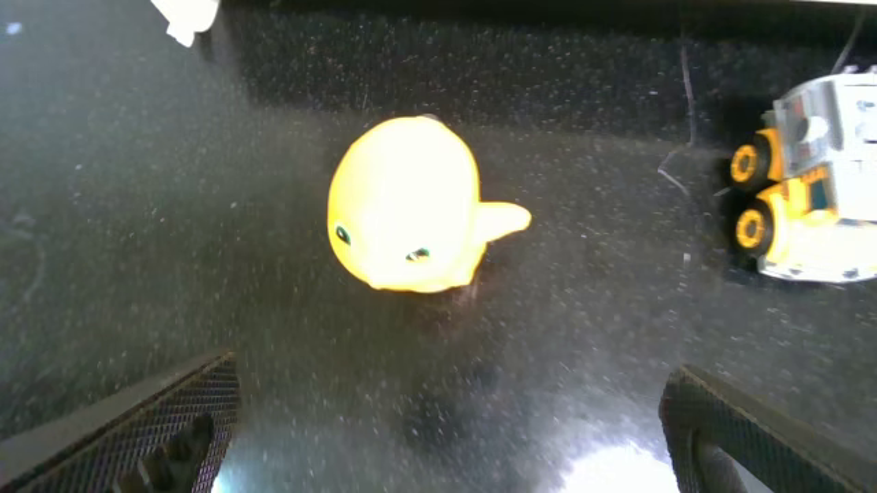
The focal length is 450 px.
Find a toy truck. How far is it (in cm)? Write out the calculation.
Position in the image: (805, 166)
Edges: (803, 84), (803, 280)
Span in pixels = 280 - 84 = 196 px
Real span ≈ 10.5 cm
Distance = focal length × real span / span in pixels = 450 × 10.5 / 196 = 24.1 cm
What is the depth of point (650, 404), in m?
0.253
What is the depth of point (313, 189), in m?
0.314
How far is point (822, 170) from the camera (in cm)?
22.0
